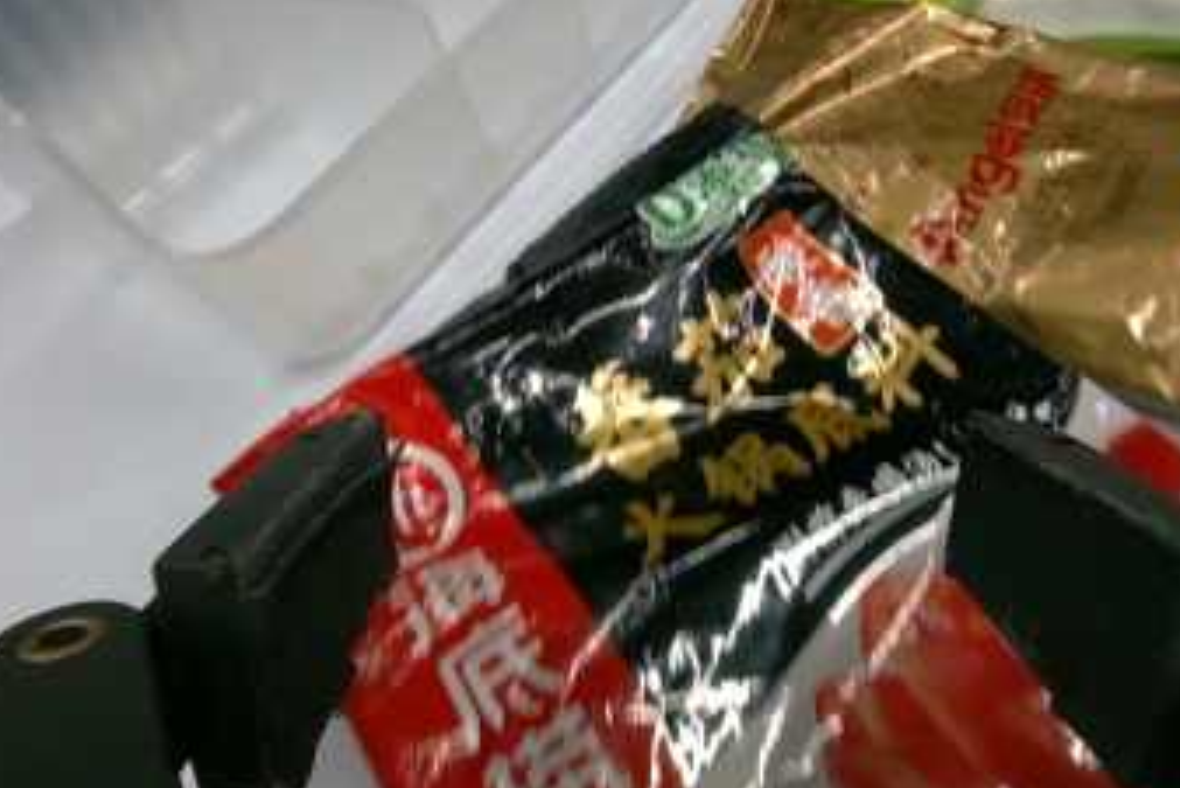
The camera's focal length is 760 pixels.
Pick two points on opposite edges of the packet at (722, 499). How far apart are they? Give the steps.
Real span ≈ 13.8 cm
Endpoints: (372, 761), (978, 309)
Span in the image = √((978 - 372)² + (761 - 309)²) = 756 px
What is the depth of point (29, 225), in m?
0.281
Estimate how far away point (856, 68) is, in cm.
19.2
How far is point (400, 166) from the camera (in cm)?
19.2
